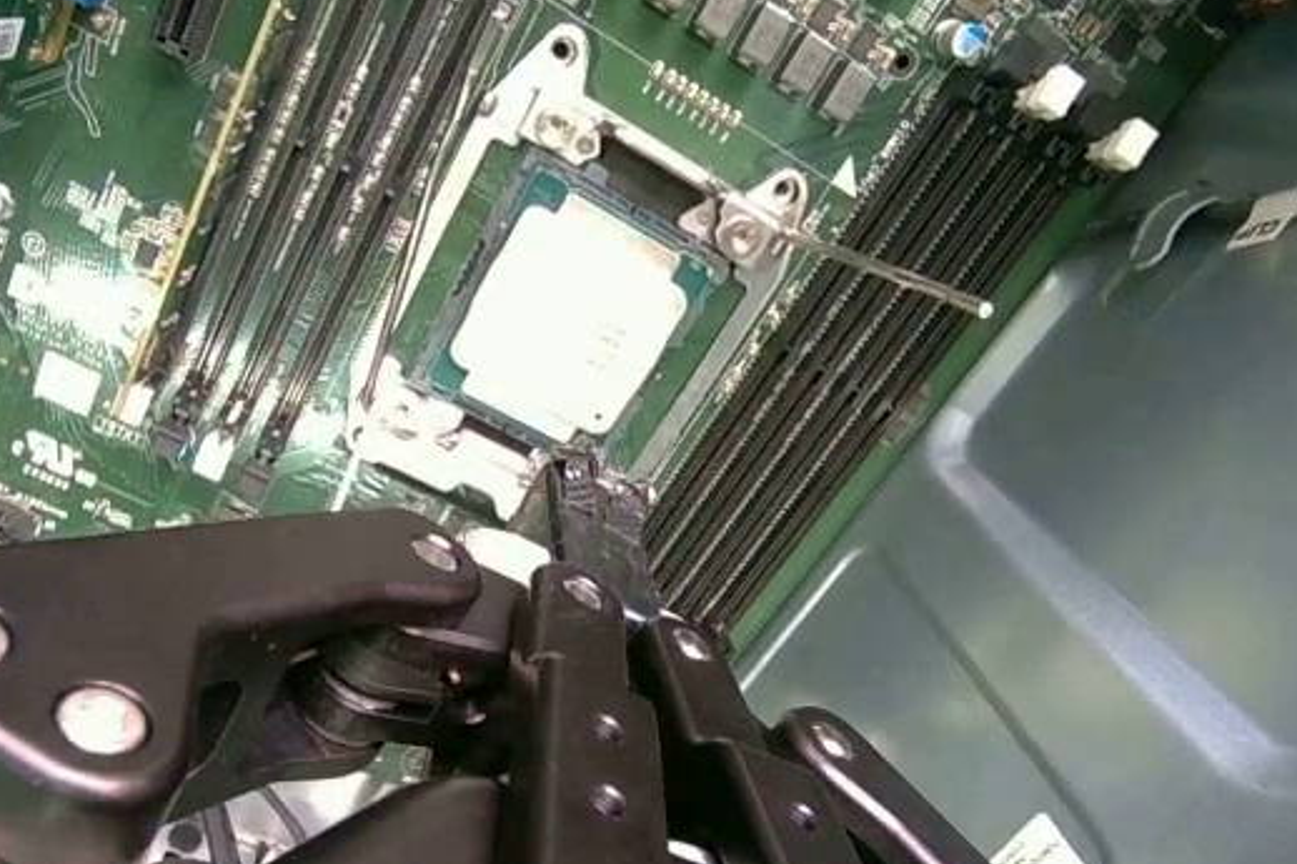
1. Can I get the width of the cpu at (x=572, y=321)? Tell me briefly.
I'd say 4.3 cm.
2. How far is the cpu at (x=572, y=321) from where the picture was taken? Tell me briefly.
I'd estimate 21.8 cm.
